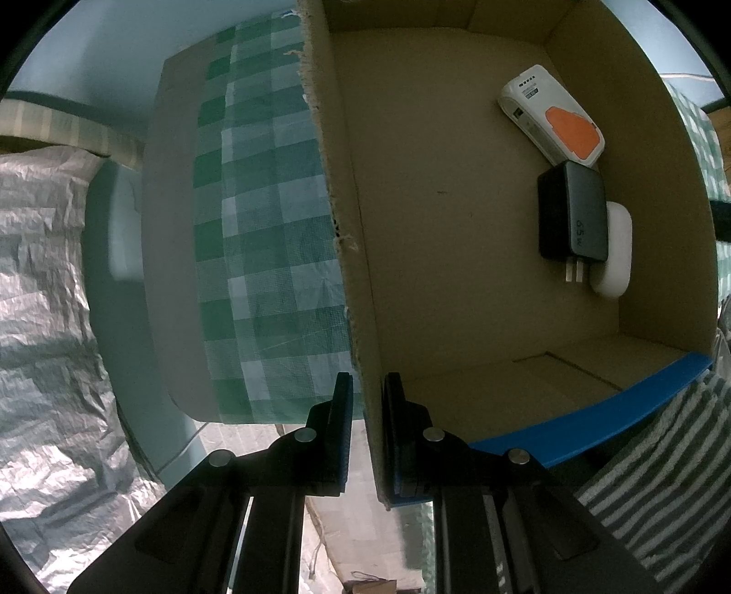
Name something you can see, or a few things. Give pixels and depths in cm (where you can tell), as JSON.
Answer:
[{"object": "cloth", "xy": [256, 228], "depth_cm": 17.6}, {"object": "cardboard box", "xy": [346, 255], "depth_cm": 6.4}, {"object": "black charger", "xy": [573, 212], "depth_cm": 13.0}, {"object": "striped sleeve", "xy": [662, 462]}]

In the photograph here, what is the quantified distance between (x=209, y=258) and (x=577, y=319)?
11.01 inches

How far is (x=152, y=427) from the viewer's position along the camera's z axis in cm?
29.5

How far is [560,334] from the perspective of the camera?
0.17m

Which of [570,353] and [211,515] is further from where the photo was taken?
[570,353]

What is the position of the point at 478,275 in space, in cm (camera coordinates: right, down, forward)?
(7.5, -2.1, 17.2)

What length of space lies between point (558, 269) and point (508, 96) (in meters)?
0.13

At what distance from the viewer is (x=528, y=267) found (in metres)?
0.17

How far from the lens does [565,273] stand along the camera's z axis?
0.552 feet

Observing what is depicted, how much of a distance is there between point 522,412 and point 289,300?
15.1 centimetres

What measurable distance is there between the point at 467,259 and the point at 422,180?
60 millimetres

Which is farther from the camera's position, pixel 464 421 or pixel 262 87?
pixel 262 87

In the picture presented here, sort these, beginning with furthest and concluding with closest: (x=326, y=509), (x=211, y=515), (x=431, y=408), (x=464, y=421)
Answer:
(x=326, y=509), (x=431, y=408), (x=464, y=421), (x=211, y=515)

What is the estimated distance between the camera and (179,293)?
183mm

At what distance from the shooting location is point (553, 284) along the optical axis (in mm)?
170

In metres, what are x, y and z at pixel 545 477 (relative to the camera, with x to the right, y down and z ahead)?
(0.049, 0.046, 0.053)

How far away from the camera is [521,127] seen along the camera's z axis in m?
0.15

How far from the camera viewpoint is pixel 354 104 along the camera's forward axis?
0.16 meters
